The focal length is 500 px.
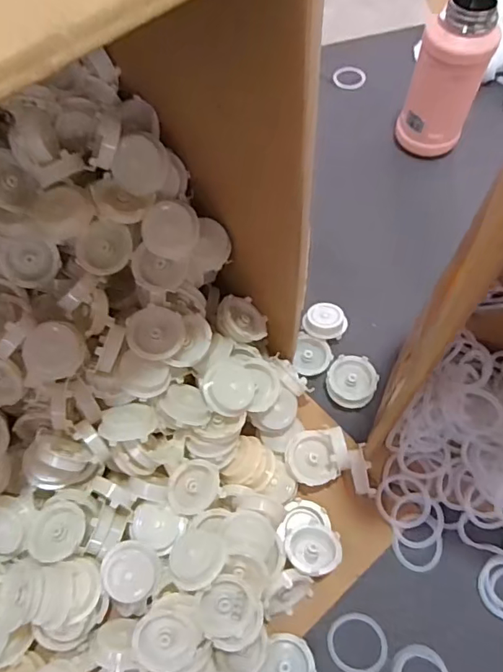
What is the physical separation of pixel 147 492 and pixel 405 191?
59.8 cm

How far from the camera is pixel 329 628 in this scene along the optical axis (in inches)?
19.98

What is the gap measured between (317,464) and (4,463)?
1.106ft

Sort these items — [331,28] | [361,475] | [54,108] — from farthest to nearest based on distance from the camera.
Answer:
[331,28] → [361,475] → [54,108]

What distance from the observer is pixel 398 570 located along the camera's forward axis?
1.770 feet

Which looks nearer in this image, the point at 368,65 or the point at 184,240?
the point at 184,240

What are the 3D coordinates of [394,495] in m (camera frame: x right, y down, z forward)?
(0.161, 0.179, 0.557)

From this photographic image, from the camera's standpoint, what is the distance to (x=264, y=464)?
0.544 m

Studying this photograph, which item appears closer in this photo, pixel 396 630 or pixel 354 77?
pixel 396 630

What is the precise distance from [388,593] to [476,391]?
0.237m

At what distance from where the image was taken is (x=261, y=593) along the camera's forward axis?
478mm

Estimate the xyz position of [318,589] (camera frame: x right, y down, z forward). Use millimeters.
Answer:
(71, 272, 525)

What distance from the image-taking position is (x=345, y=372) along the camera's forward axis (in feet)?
2.069

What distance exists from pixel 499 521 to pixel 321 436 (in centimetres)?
21.1

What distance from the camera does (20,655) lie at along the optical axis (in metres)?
0.464

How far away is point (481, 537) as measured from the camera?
55.4 centimetres

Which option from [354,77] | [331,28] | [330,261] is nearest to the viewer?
[330,261]

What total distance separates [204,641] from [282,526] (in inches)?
5.43

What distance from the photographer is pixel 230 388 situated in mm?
515

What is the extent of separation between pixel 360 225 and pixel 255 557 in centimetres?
54.9

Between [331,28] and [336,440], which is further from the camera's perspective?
[331,28]

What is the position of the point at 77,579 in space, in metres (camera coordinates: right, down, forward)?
(-0.163, 0.228, 0.454)

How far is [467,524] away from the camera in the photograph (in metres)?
0.559
